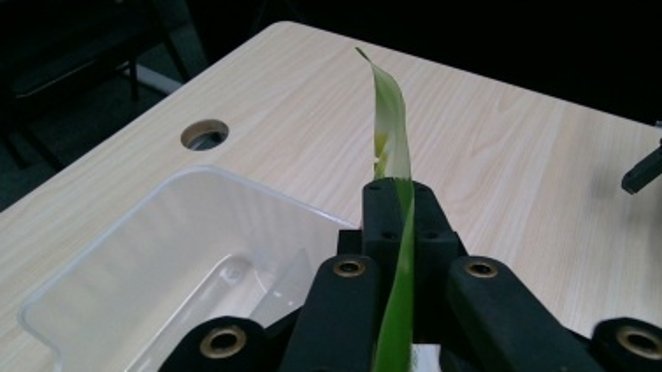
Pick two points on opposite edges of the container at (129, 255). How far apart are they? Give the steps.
True span ≈ 15.7 cm
Edge pixels: (53, 357), (297, 201)
Span in pixels = sqrt((297 - 53)^2 + (357 - 201)^2) = 290 px
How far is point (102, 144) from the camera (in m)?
0.393
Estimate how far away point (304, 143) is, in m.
0.399
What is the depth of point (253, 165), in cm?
37.7
